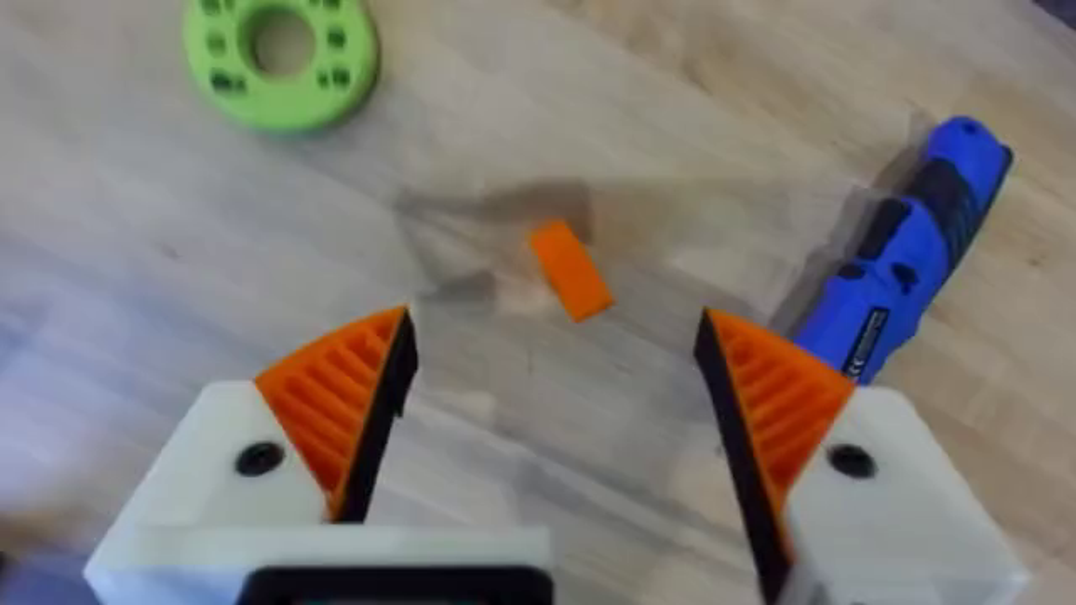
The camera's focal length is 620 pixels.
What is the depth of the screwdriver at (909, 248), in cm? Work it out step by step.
Actual span ≈ 4.9 cm
Edges: (871, 221), (948, 275)
Apparent span = √((948 - 871)² + (275 - 221)²) = 94 px
Depth = focal length × actual span / apparent span = 620 × 4.9 / 94 = 32.3 cm
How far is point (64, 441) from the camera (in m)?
0.34
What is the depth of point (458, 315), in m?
0.34
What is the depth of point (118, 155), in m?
0.32
